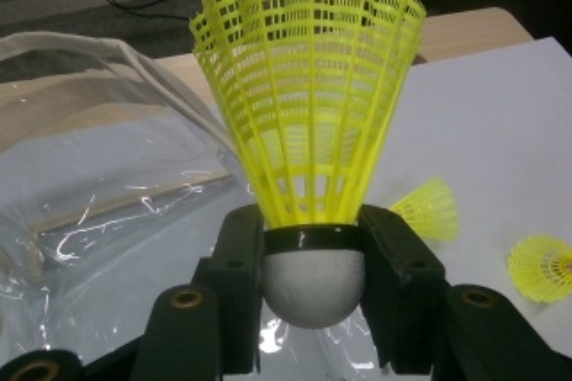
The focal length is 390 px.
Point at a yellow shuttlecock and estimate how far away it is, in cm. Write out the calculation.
Position in the image: (549, 269)
Endpoints: (524, 294), (564, 242)
Size in the image = √((564 − 524)² + (294 − 242)²) = 66 px
Physical size ≈ 6.3 cm
Depth = focal length × physical size ÷ size in the image = 390 × 6.3 ÷ 66 = 37.2 cm
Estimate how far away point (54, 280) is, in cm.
31.9
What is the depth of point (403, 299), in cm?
7.5
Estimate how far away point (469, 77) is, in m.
0.52
